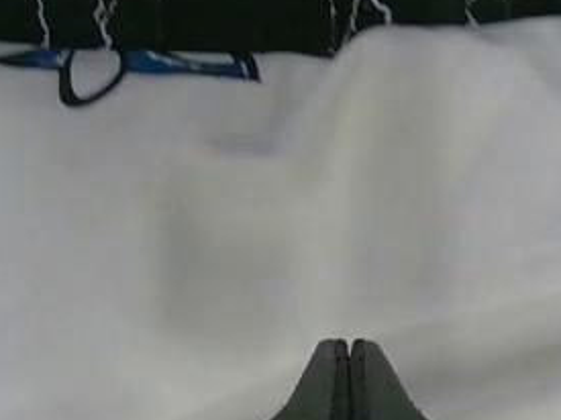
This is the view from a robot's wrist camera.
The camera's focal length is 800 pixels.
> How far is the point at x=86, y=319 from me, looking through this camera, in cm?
17.5 cm
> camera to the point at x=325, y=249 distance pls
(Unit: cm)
17.2 cm
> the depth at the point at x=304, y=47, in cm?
17.5 cm
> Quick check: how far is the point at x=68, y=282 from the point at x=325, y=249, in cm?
5.5 cm
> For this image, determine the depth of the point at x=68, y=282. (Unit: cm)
17.3 cm
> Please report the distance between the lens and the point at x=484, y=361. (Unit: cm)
17.0 cm
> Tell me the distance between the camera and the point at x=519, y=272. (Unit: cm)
16.7 cm
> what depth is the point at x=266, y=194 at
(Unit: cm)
17.2 cm
